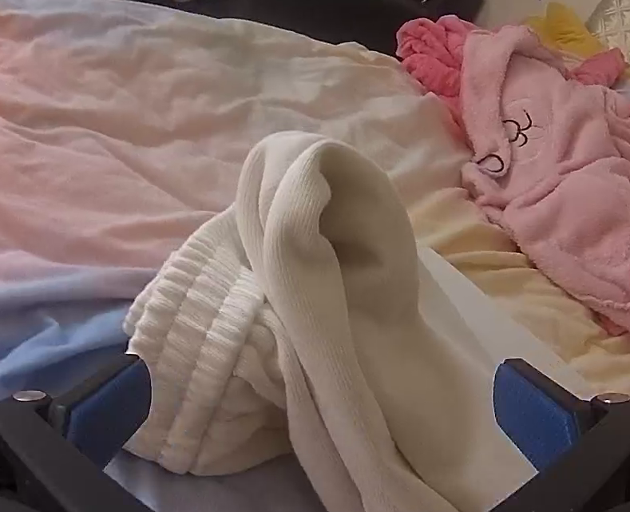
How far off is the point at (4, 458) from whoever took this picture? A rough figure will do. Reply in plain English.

8 cm from the camera.

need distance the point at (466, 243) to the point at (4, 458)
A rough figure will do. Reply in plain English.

Roughly 45 cm.

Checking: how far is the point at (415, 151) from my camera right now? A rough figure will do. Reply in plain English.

It's roughly 59 cm from the lens.

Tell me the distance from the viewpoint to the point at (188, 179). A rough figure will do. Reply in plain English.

The camera is 39 cm from the point at (188, 179).

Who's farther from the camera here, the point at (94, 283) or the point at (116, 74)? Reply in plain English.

That would be the point at (116, 74).

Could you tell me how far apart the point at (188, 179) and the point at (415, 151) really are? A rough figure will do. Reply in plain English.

I'd say 28 cm.

